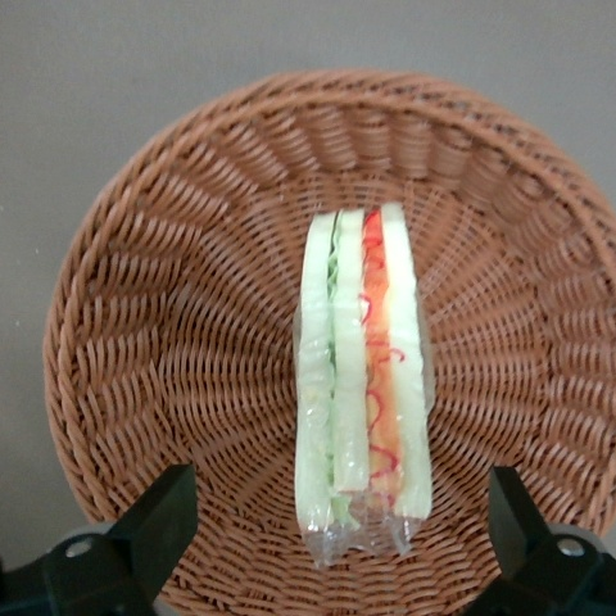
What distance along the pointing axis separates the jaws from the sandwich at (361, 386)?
0.023 m.

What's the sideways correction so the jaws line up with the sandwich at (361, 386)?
Right: 0.004 m.

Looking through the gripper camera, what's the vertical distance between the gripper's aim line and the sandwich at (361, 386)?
Up: 0.023 m.

